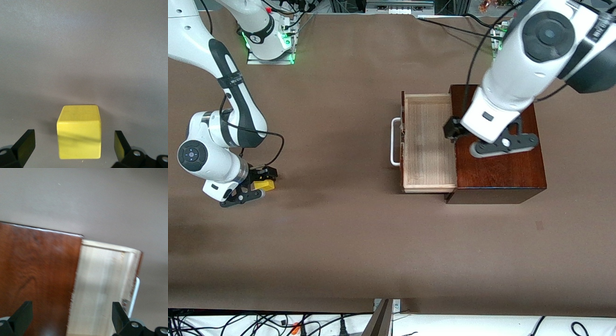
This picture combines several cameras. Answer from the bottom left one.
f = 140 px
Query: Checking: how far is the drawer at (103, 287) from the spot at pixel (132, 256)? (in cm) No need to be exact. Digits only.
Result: 13
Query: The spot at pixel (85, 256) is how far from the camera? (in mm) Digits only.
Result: 404
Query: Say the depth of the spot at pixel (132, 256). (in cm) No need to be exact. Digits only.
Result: 37
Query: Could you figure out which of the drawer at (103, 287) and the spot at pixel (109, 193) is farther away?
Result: spot at pixel (109, 193)
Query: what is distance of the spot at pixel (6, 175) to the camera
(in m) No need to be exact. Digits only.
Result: 0.46
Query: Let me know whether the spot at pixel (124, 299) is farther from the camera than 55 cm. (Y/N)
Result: N
